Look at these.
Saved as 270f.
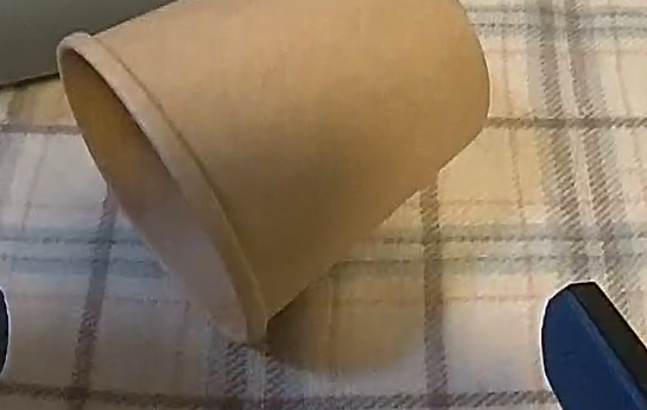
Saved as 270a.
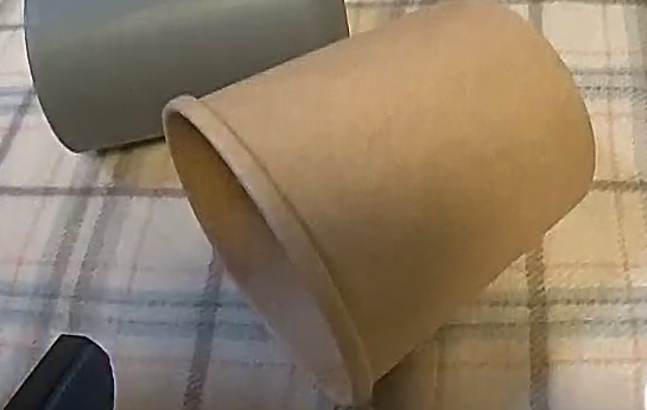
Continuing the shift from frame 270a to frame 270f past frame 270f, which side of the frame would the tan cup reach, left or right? Left
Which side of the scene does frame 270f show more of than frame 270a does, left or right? Right
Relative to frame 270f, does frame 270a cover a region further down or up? Up
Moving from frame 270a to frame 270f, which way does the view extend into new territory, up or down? Down
